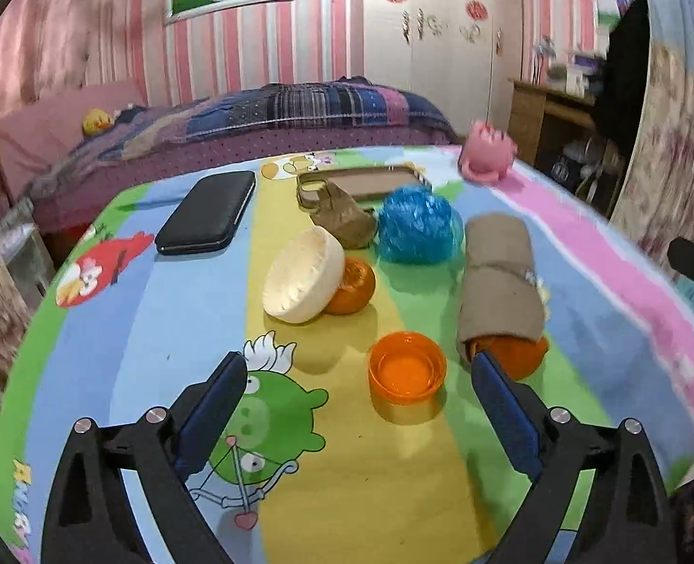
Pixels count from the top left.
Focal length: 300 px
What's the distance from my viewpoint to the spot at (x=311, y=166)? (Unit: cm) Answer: 37 cm
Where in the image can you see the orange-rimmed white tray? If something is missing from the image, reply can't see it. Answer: can't see it
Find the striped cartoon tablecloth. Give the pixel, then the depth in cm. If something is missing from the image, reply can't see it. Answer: (x=406, y=487), 11 cm
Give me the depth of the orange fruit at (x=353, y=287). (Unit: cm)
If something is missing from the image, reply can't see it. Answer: 17 cm
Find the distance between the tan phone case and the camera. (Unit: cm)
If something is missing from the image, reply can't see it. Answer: 33 cm
